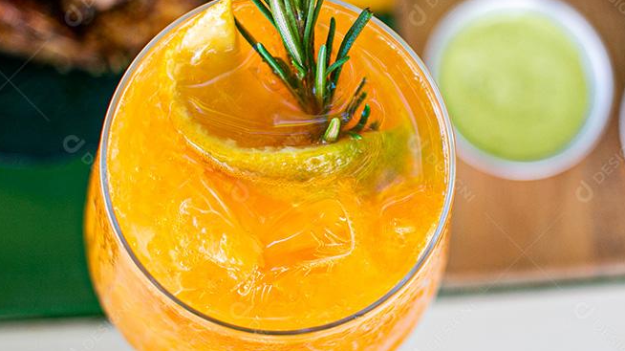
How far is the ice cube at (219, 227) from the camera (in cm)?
33.2
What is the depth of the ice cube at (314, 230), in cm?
33.8
